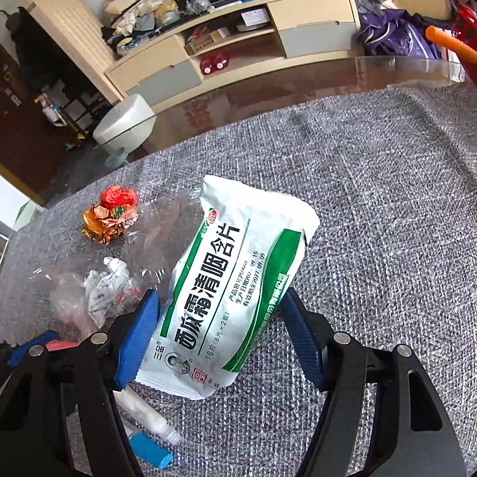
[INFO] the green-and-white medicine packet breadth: 5.4 centimetres.
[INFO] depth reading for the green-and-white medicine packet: 10.8 centimetres.
